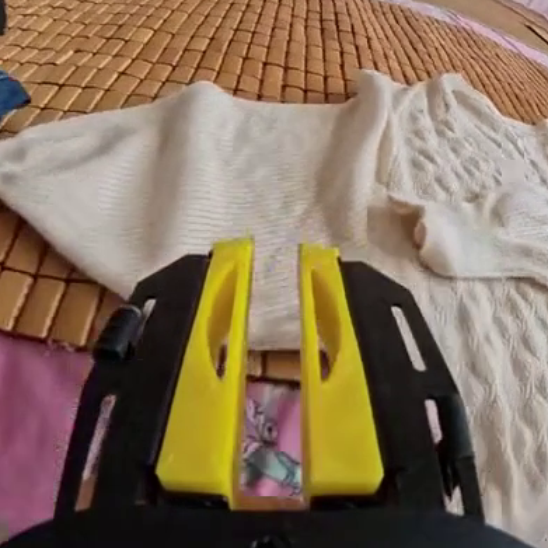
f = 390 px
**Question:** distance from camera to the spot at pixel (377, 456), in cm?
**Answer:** about 6.6 centimetres

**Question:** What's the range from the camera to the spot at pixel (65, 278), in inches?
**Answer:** about 10.0 inches

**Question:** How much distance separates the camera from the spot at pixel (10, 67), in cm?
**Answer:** about 37.8 centimetres

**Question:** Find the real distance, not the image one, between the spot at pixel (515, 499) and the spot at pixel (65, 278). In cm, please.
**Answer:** about 35.3 centimetres

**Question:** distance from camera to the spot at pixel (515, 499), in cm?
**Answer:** about 22.3 centimetres

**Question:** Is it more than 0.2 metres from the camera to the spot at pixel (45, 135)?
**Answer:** yes

